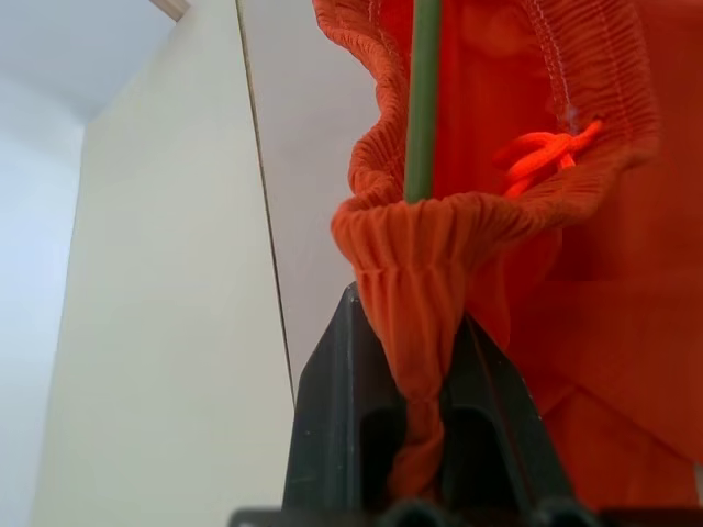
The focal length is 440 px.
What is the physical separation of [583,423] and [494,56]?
0.435ft

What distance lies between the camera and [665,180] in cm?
16.1

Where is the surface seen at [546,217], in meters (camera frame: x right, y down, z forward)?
(0.035, -0.008, 0.077)

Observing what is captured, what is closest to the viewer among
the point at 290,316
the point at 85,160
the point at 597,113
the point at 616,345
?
the point at 597,113

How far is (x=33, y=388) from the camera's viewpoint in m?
0.493

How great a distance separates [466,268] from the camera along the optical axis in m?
0.064

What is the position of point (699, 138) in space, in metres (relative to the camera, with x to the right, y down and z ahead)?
(0.132, -0.047, 0.161)

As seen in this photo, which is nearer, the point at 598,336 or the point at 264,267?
the point at 598,336

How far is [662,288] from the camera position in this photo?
153 millimetres

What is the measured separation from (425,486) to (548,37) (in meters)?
0.129

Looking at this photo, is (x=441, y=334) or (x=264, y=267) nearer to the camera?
(x=441, y=334)

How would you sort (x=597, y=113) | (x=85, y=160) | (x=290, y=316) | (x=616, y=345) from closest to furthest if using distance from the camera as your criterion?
(x=597, y=113)
(x=616, y=345)
(x=290, y=316)
(x=85, y=160)

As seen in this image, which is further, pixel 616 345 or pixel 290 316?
pixel 290 316

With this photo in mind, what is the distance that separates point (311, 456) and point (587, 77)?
0.122 m

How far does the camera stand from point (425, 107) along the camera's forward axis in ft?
0.242

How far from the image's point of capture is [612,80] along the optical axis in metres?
0.114

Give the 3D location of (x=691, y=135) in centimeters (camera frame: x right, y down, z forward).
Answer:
(13.0, -4.9, 16.3)

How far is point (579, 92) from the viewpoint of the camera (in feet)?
0.391

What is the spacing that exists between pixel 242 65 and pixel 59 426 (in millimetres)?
463

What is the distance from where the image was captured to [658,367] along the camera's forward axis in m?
0.148

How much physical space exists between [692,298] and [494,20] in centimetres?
11.6

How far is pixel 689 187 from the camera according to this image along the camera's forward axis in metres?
0.158

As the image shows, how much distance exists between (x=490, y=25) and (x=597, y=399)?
0.135 meters
